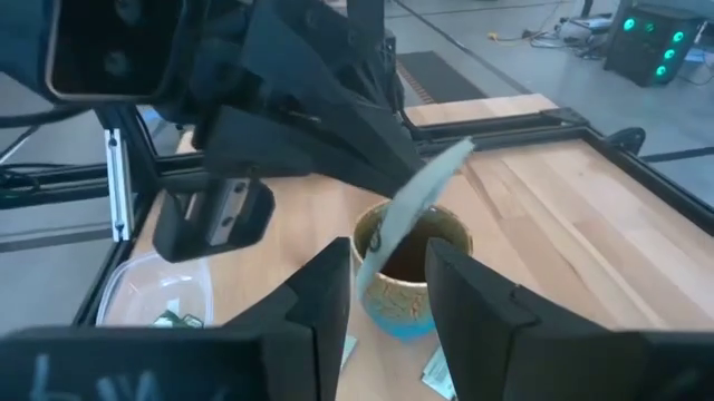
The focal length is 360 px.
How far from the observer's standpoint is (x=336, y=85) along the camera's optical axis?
129 mm

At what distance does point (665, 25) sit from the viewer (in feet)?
8.613

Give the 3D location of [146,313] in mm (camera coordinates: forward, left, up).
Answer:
(383, 223, -120)

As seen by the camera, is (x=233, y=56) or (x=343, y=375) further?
(x=343, y=375)

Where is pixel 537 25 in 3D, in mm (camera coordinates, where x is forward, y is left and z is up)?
(4017, -2020, 1972)

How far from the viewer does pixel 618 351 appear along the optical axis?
0.132ft

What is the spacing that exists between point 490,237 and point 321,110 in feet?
1.251

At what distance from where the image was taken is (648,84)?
9.172ft

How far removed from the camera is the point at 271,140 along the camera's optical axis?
13.9cm

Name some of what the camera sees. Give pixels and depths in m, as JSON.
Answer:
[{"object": "mug", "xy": [407, 267], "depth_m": 0.346}]

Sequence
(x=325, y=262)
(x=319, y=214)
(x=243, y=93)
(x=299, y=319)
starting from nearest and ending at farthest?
(x=299, y=319) < (x=325, y=262) < (x=243, y=93) < (x=319, y=214)

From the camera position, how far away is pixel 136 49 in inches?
4.98

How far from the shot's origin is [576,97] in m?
2.704

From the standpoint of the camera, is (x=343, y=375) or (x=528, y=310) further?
(x=343, y=375)

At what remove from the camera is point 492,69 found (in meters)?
3.046

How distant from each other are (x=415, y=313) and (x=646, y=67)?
3508 millimetres

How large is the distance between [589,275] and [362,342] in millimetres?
267

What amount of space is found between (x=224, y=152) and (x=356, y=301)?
28.2cm
